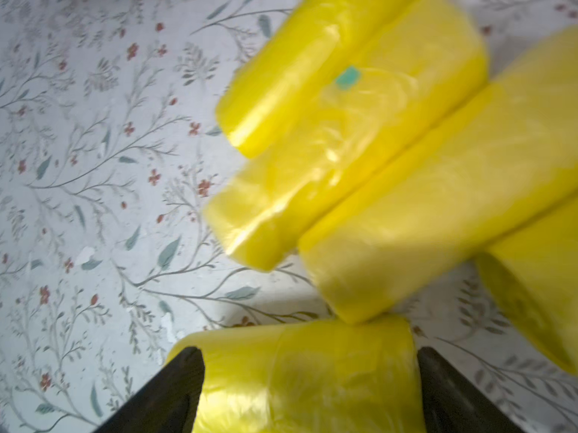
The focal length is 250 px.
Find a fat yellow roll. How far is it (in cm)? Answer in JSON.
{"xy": [576, 275], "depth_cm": 7.8}
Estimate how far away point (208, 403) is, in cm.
11.0
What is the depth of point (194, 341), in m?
0.14
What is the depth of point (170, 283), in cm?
20.1
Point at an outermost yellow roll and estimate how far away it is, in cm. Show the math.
Location: (574, 109)
Edge pixels: (453, 115), (519, 224)
Size in the image = √((519 − 453)² + (224 − 115)²) = 127 px
Real size ≈ 4.6 cm
Depth = focal length × real size / size in the image = 250 × 4.6 / 127 = 9.1 cm
